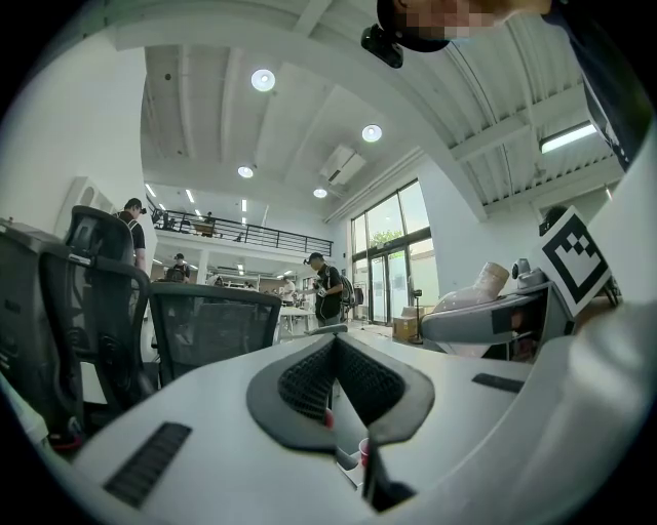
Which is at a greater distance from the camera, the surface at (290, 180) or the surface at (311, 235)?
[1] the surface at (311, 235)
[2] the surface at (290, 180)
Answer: 1
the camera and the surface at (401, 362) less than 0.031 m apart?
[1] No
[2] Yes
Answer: 1
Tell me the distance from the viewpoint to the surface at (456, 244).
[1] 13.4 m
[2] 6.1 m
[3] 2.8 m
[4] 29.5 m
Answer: 3
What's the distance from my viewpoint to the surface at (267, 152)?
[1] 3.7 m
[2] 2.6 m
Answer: 1
